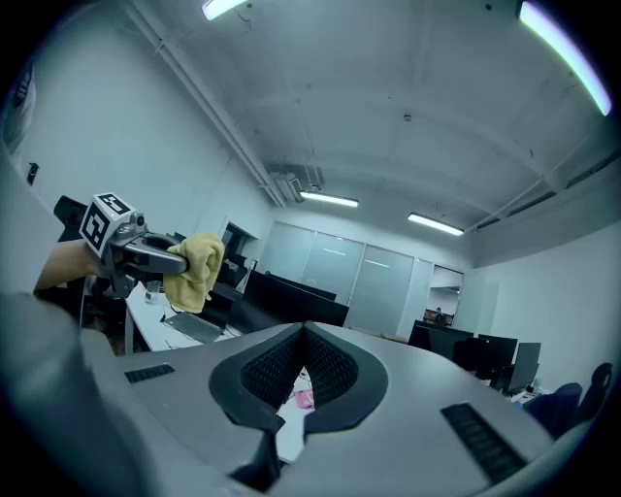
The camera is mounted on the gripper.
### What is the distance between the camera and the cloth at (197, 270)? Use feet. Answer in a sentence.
It's 0.6 ft away.

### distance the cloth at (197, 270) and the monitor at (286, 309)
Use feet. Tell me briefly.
2.1 ft

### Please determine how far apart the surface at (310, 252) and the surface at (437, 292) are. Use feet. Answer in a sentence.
I get 10.1 ft.

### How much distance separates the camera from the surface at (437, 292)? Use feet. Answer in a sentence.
It's 8.6 ft away.

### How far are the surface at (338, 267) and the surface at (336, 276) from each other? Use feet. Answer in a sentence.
I get 0.7 ft.

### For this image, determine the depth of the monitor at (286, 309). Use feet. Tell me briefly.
Around 2.5 ft.

